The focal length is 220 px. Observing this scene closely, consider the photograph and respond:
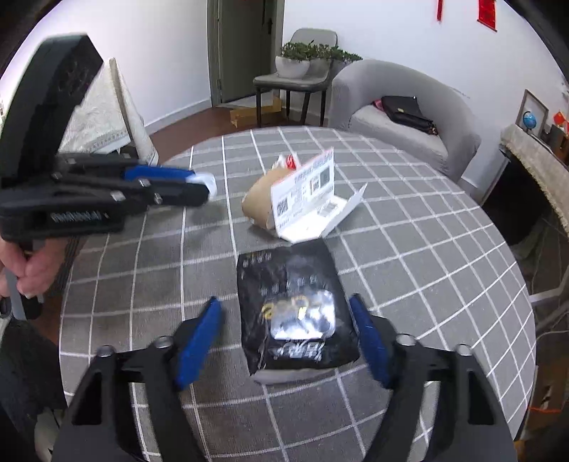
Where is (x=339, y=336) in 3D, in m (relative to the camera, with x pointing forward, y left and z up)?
(0.086, -0.024, -0.042)

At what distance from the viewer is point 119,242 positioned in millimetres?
152

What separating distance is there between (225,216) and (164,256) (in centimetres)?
5.9

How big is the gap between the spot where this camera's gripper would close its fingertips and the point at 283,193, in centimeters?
6.8

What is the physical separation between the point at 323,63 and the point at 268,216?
58.44 inches

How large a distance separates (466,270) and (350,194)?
5.45 inches

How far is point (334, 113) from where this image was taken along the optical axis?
85.7cm

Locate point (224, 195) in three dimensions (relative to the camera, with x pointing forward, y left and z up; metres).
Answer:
(0.192, 0.055, 0.040)

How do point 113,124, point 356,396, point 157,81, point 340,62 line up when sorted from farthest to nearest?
1. point 157,81
2. point 340,62
3. point 113,124
4. point 356,396

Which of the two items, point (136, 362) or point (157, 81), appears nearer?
point (136, 362)

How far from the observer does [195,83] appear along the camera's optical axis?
64.47 inches

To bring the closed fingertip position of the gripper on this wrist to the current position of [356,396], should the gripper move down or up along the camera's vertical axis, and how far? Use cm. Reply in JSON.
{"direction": "down", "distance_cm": 5.1}

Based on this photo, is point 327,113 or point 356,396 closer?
point 356,396

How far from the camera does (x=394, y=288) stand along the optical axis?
139 mm

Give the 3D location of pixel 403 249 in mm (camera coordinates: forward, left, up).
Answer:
(161, -98, -8)

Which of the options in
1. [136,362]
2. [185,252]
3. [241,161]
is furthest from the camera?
[241,161]

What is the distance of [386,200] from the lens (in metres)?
0.20

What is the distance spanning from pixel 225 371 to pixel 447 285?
0.570 feet

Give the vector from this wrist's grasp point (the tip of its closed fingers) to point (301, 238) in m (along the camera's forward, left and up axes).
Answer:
(0.030, -0.011, 0.037)

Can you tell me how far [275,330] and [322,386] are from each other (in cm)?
4.6

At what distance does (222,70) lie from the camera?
5.661 ft

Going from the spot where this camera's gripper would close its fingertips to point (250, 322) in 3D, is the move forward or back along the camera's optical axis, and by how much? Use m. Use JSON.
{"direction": "back", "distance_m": 0.029}

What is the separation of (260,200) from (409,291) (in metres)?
0.12

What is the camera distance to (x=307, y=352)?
0.282 ft

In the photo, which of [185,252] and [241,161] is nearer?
[185,252]

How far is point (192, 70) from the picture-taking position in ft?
4.96

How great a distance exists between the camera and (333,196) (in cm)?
19.7
